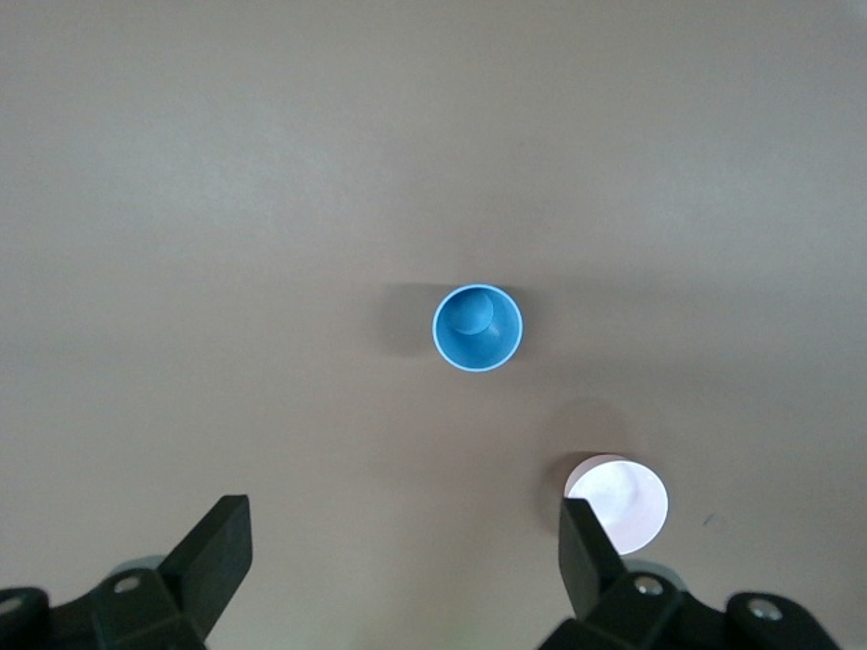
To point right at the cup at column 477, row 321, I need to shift 0.05 metres to the right and 0.03 metres up.
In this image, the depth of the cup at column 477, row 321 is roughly 0.60 metres.
